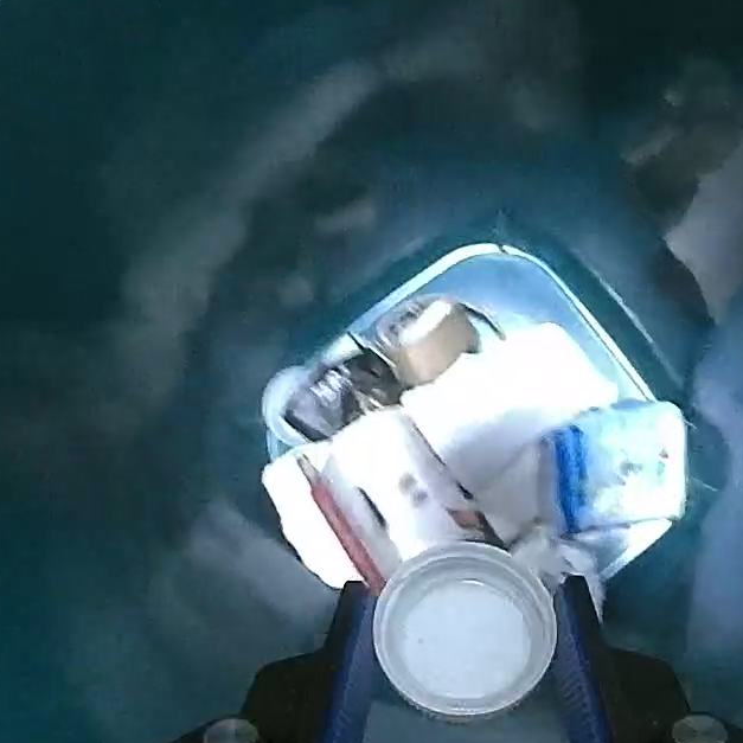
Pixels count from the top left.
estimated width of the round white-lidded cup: 31 mm
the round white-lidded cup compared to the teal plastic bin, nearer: The round white-lidded cup
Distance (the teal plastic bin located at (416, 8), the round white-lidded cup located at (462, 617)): 150 mm
